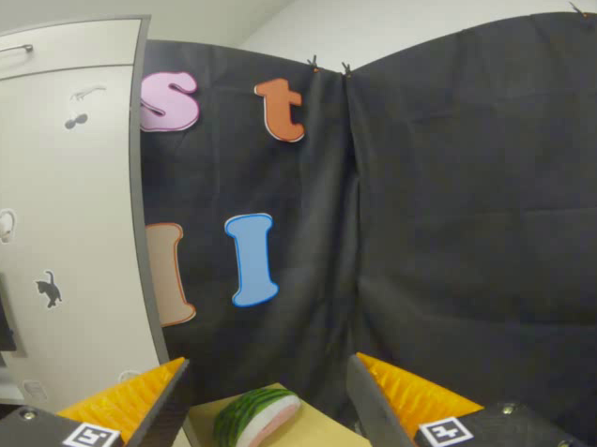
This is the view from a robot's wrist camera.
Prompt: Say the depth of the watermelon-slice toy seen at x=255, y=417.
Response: 63.1 cm.

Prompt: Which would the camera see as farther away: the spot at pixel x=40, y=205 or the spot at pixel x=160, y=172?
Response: The spot at pixel x=160, y=172.

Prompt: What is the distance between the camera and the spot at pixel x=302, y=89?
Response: 101.9 cm.

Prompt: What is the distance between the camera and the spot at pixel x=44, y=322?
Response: 28.4 cm.

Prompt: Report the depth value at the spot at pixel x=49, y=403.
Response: 26.0 cm.

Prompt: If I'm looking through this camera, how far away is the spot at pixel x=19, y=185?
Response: 27.8 cm.

